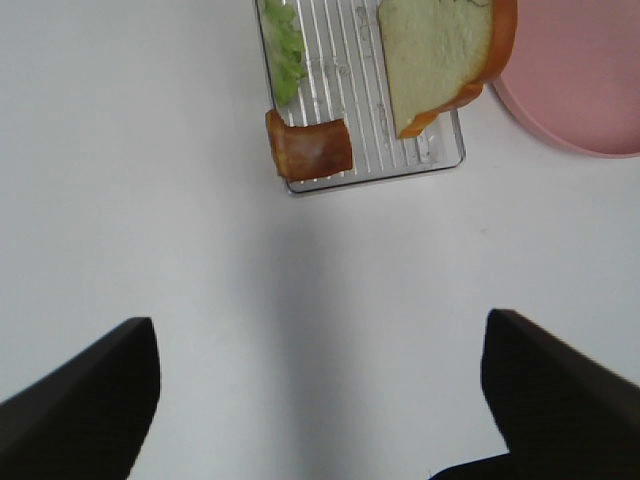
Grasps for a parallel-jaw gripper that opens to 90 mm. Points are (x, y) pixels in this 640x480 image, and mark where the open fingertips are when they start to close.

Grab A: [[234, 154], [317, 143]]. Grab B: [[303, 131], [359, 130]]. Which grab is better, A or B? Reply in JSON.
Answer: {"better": "A", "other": "misses"}

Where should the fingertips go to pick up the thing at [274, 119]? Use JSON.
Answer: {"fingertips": [[250, 151], [300, 145]]}

